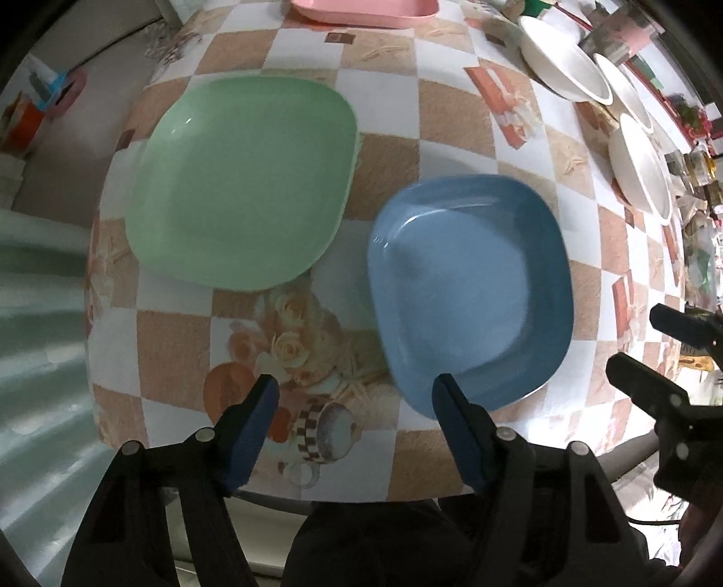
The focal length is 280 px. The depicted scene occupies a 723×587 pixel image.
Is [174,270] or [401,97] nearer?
[174,270]

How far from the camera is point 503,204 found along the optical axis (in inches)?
6.08

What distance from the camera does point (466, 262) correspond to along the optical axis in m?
0.162

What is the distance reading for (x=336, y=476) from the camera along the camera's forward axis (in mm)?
162

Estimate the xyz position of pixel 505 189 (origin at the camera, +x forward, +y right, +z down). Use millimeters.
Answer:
(145, 95, -75)

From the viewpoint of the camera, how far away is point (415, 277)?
0.159m

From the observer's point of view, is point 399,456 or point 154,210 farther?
point 399,456

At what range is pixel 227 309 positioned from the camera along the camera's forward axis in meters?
0.155

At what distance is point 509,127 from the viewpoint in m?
0.162

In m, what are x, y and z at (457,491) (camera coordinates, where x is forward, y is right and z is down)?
(0.169, 0.079, 0.142)

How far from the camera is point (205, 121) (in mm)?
134

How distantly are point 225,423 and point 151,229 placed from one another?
0.431 feet

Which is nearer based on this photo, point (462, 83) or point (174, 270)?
point (174, 270)

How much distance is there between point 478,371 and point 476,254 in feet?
0.247

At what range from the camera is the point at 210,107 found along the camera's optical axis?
13.0cm

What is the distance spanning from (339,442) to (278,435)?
0.129 feet

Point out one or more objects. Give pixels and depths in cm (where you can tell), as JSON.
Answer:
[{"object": "green plate", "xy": [241, 180], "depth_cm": 14.4}, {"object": "pink plate", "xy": [366, 11]}, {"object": "blue plate", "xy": [470, 289], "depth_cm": 16.3}]

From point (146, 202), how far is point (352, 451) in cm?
20.8
